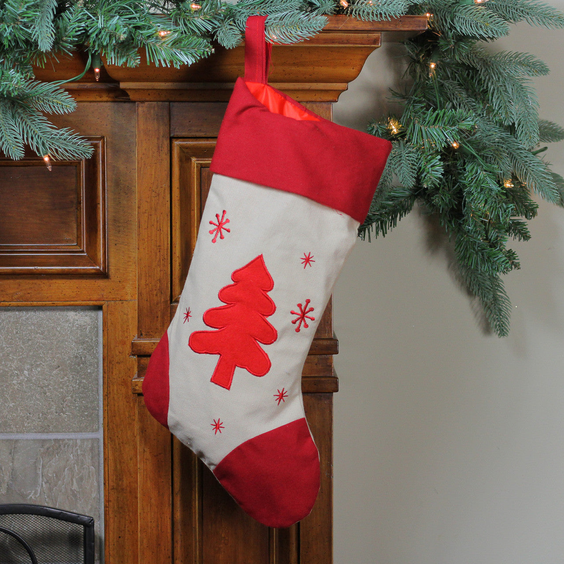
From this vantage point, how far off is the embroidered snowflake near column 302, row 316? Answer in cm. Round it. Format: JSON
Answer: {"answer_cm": 60}
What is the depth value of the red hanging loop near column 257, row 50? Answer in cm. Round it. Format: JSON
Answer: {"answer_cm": 59}
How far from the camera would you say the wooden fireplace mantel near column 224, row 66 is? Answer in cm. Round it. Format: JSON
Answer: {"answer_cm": 64}
